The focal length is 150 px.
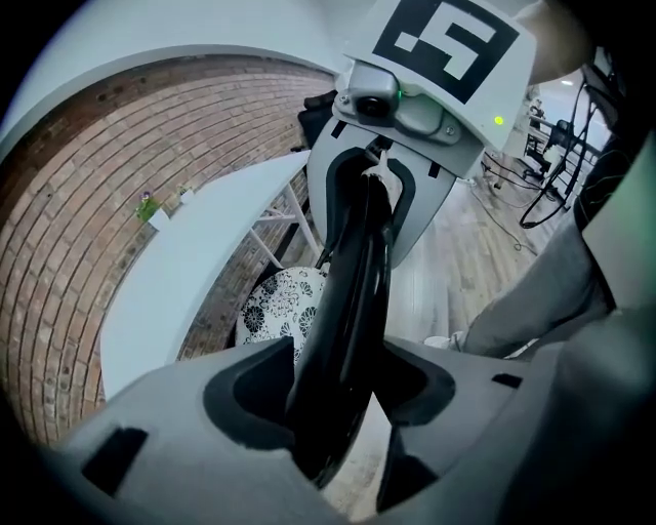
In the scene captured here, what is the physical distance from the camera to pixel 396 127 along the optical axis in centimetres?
7.8

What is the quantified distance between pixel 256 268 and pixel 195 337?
57.5 cm

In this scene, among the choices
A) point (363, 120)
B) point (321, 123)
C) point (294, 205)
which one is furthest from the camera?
point (321, 123)

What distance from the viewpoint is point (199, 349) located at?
62.0cm

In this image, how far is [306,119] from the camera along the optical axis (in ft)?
3.874

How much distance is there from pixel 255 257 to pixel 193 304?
91.7 centimetres

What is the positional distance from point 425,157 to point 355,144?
0.165ft

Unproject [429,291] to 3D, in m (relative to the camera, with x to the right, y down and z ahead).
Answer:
(0.609, 0.190, 0.810)

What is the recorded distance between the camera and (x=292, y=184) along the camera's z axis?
52.32 inches

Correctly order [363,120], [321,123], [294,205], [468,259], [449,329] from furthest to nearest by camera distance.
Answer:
1. [321,123]
2. [468,259]
3. [449,329]
4. [294,205]
5. [363,120]

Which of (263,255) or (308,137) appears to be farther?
(308,137)

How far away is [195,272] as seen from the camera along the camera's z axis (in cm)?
18.7

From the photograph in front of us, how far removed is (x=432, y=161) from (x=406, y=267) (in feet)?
3.185

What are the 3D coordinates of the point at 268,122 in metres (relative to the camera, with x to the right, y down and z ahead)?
(-0.448, -1.041, 0.897)

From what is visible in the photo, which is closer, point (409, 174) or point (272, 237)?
point (409, 174)

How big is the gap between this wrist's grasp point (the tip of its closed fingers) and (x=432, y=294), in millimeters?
929

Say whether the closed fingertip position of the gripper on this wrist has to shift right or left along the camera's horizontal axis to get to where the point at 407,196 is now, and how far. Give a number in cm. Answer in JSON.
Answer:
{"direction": "right", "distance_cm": 4.8}

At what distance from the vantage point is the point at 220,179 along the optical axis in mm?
548

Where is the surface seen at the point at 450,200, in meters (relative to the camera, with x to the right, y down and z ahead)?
(1.204, -0.582, 1.223)

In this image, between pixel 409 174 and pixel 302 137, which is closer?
pixel 409 174

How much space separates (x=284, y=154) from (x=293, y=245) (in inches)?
31.37

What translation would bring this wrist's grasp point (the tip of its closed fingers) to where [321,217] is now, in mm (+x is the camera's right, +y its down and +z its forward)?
(-13, -89, 19)

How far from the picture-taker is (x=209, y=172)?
622mm

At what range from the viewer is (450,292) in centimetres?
77.2

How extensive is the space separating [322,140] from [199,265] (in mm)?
233

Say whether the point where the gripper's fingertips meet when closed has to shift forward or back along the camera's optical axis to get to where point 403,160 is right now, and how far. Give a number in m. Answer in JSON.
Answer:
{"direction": "back", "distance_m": 0.020}

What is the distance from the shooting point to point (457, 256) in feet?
2.920
